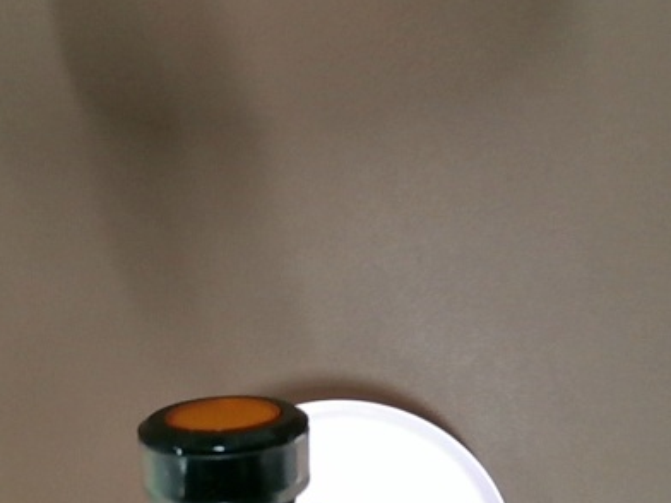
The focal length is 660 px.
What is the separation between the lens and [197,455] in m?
0.113

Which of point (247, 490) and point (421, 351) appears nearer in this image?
point (247, 490)

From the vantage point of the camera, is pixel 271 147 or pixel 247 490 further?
pixel 271 147

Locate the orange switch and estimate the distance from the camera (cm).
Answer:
(223, 452), 11.3 cm

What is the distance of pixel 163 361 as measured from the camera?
0.344 metres

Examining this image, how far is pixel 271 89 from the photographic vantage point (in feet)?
1.106

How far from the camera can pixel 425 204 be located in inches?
13.58

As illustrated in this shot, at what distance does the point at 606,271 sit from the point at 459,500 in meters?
0.142

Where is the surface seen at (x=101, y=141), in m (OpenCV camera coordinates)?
(-0.120, -0.056, 0.335)

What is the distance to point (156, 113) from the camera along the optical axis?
33.5cm

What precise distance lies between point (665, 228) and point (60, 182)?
310 millimetres

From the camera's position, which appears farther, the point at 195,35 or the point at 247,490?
the point at 195,35

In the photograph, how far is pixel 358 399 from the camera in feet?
1.147

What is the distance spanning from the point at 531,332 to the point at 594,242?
0.056 metres

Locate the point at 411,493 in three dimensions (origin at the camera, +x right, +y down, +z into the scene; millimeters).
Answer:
(40, 129, 348)

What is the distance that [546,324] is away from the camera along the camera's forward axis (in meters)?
0.353

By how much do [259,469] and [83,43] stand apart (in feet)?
0.928

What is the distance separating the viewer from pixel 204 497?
0.113 m
